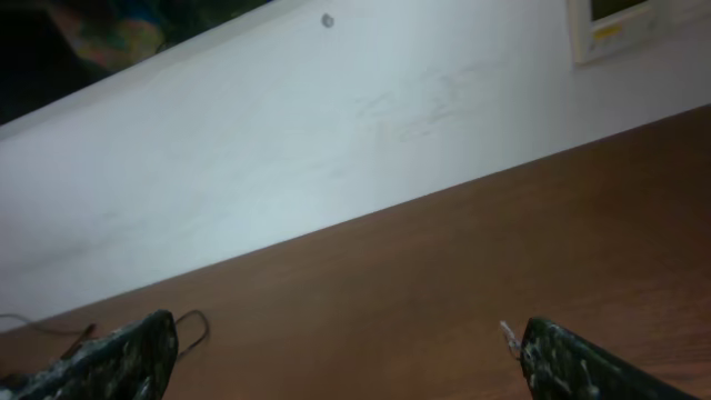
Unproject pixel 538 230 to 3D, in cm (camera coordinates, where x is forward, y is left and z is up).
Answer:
(47.8, -24.7, -4.2)

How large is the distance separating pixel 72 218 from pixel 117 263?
12.4 centimetres

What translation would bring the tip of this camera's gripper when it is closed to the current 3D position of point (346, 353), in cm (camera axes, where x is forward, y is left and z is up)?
(32.0, 0.7, -14.4)

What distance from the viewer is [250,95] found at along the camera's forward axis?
60.1 cm

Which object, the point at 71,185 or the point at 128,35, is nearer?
the point at 128,35

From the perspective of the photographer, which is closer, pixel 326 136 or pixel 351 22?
pixel 351 22

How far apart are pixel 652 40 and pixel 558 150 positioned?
8.00 inches

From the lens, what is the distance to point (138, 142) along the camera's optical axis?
64.2 cm

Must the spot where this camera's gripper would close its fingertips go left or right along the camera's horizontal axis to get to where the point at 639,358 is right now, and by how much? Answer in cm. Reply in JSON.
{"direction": "right", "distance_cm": 23.9}

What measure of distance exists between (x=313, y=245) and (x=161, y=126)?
0.340 meters

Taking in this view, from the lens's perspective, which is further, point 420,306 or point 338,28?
point 338,28

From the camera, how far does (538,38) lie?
0.552m

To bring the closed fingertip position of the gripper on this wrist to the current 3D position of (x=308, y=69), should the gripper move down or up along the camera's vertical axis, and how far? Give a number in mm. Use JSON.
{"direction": "up", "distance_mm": 244}

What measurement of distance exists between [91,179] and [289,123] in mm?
398

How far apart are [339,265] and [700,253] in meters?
0.433

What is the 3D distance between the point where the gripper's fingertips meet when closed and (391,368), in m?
0.318

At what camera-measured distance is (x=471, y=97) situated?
59.4 centimetres

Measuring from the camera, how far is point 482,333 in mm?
372

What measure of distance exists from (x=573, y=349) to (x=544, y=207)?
1.634 ft

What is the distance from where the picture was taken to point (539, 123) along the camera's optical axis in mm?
610

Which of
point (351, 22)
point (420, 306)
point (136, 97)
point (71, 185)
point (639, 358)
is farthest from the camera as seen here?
point (71, 185)

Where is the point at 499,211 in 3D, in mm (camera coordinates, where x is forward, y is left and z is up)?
(546, -223, -19)

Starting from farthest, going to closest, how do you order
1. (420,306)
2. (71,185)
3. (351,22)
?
(71,185) → (351,22) → (420,306)

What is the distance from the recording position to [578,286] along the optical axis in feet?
1.244

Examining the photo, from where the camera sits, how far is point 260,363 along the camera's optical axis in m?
0.450

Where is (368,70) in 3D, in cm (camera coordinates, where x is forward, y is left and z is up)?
(58.0, -2.6, 20.7)

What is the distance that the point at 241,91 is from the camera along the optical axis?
599 mm
